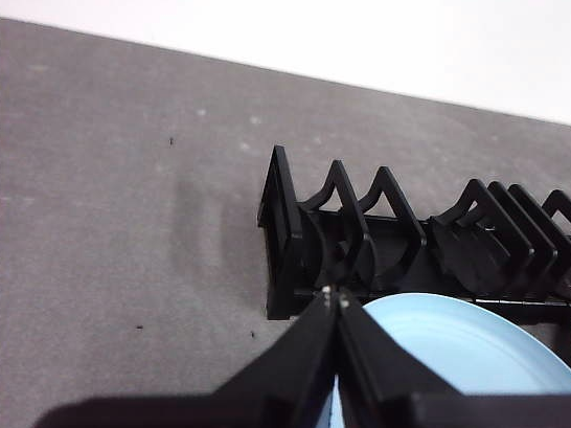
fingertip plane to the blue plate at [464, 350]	20 cm
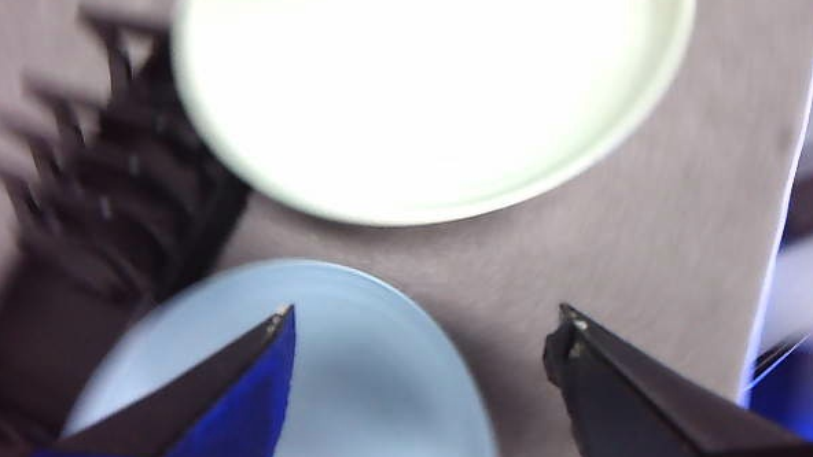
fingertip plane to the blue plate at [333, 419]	13 cm
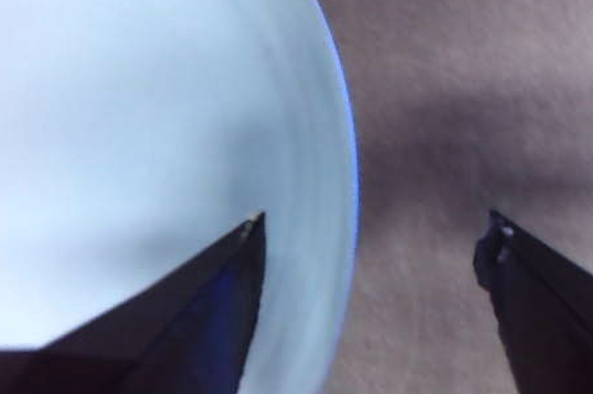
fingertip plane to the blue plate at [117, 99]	8 cm
